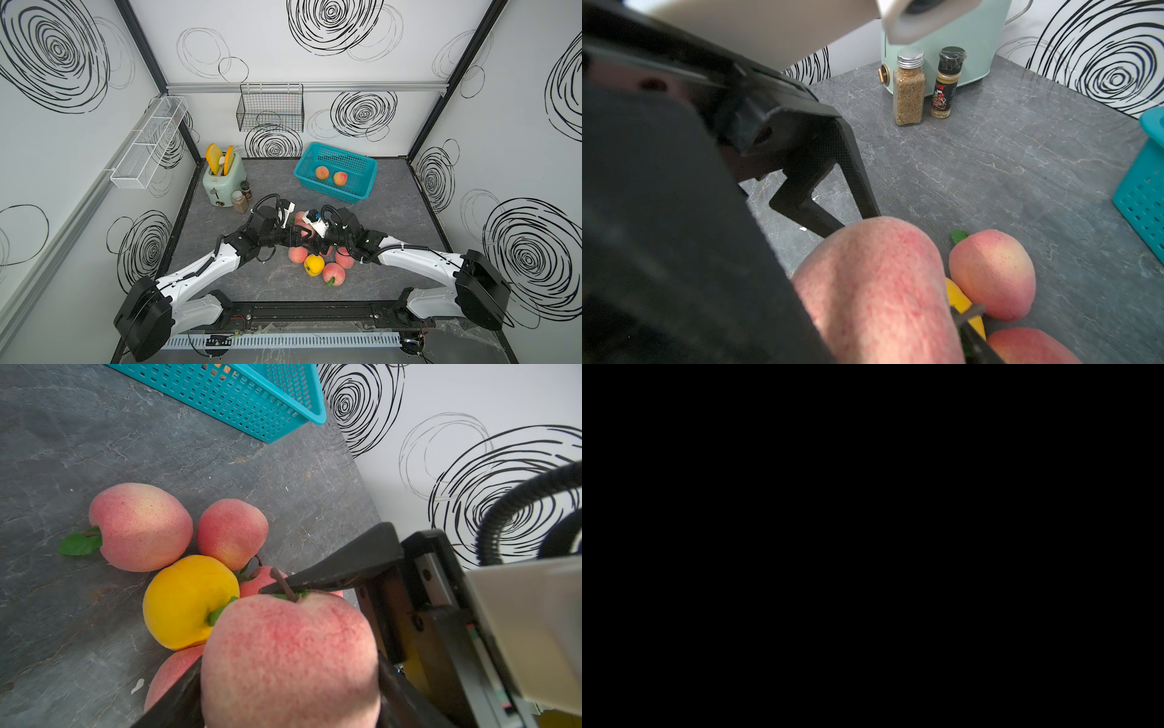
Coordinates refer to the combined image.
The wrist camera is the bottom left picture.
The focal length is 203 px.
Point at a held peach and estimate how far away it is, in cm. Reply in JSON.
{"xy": [289, 660], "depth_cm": 6.8}
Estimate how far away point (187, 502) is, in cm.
25.3
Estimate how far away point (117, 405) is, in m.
0.23
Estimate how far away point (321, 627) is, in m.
0.08
